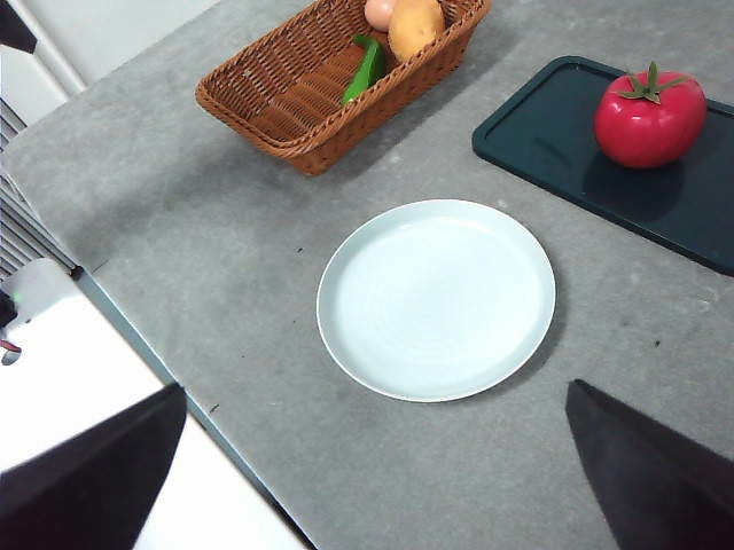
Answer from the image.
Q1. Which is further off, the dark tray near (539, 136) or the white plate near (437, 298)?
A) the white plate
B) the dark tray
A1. B

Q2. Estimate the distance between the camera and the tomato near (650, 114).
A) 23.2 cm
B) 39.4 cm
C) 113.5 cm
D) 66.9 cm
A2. B

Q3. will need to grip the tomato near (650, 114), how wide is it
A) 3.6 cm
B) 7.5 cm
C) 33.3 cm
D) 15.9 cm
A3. B

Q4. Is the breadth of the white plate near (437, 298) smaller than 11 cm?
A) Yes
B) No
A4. B

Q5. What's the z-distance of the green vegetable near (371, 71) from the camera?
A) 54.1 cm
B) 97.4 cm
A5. A

